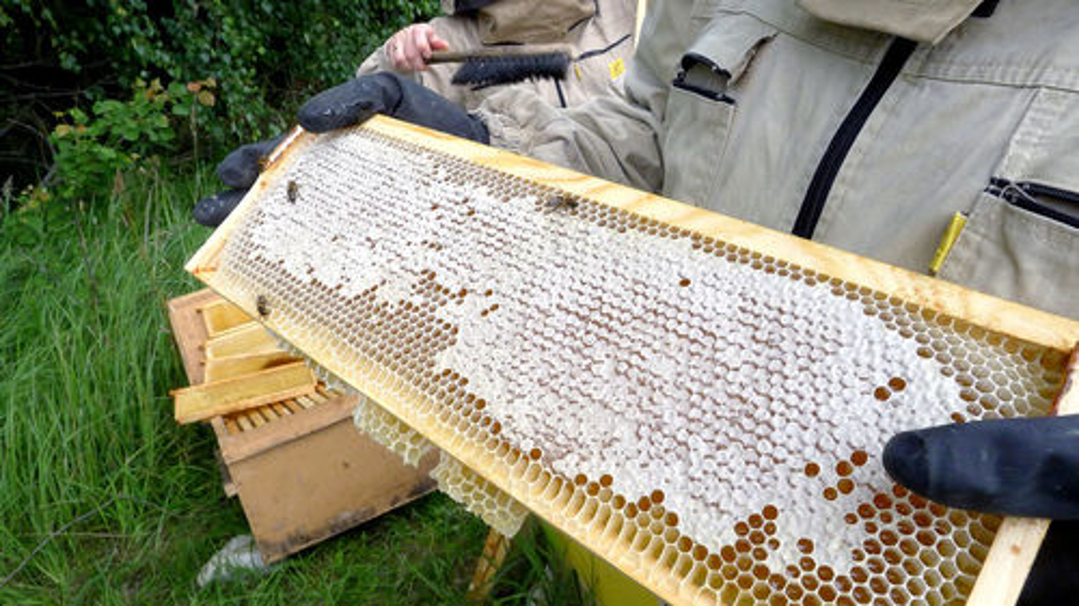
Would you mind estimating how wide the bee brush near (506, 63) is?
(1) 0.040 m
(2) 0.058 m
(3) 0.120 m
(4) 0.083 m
2
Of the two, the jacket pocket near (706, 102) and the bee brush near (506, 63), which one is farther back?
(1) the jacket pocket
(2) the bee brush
2
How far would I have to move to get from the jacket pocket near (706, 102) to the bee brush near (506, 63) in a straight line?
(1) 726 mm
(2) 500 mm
1
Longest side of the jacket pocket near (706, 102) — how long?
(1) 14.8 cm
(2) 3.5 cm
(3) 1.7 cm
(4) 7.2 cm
1
